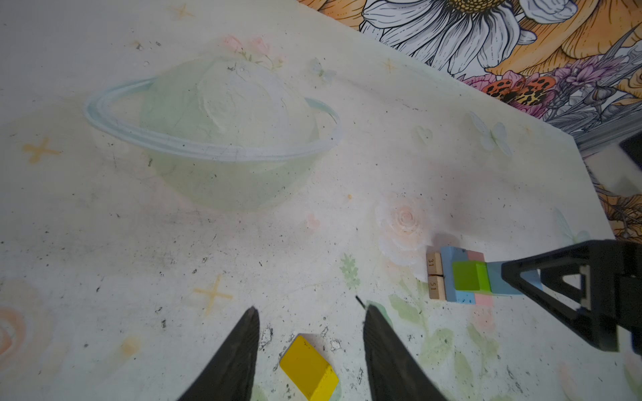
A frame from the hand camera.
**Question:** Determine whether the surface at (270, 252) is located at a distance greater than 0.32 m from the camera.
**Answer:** nope

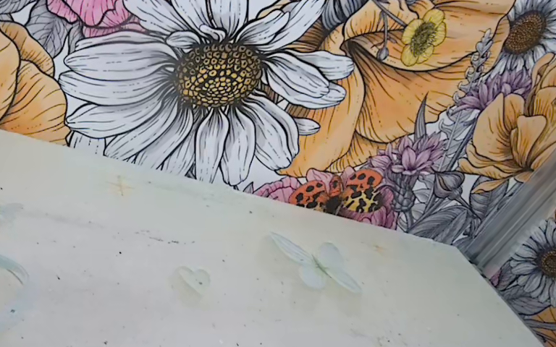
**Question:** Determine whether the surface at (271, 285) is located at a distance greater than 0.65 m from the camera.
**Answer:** nope

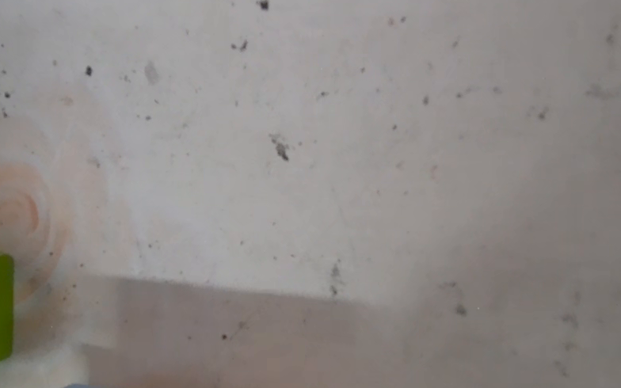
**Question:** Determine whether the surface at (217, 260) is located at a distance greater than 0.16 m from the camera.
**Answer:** nope

